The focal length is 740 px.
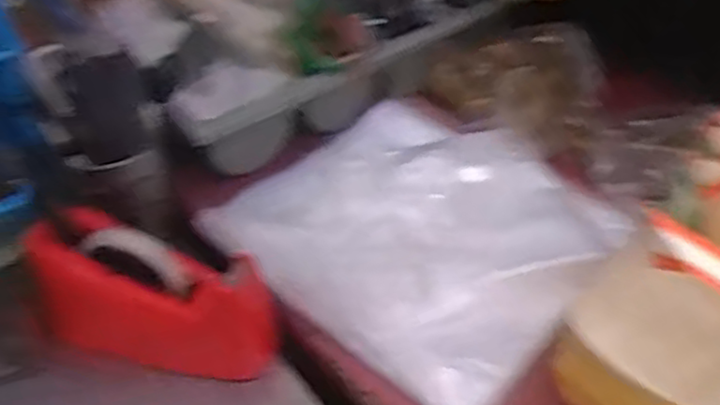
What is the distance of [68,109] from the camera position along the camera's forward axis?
0.667 m

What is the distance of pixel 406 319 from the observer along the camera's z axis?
0.606 metres

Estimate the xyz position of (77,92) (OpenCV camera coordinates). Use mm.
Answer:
(-250, -98, 659)

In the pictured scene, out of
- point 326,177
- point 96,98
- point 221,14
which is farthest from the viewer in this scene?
point 221,14

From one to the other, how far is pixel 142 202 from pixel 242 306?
0.498 ft

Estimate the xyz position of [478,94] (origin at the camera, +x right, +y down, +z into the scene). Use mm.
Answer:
(132, -121, 830)

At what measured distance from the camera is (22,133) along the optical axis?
2.216ft

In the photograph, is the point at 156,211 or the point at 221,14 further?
the point at 221,14

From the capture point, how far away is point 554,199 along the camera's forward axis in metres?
0.695

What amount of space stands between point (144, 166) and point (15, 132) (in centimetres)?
12.5

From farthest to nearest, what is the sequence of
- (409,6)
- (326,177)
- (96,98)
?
(409,6) → (326,177) → (96,98)

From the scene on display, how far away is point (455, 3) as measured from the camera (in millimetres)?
893

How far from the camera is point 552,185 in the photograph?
0.709 metres

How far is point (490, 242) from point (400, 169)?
0.133 meters

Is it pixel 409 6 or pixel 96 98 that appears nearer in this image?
pixel 96 98

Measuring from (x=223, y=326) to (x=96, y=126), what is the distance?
0.224 metres

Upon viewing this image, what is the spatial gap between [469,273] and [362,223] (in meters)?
0.112

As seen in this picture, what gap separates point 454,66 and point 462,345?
356mm

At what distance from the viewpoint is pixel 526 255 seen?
2.120ft

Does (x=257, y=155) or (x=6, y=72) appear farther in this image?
(x=257, y=155)

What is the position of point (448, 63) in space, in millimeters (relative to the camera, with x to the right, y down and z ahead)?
(100, -157, 836)

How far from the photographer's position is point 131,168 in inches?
25.98

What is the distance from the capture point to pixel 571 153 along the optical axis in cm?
82.8
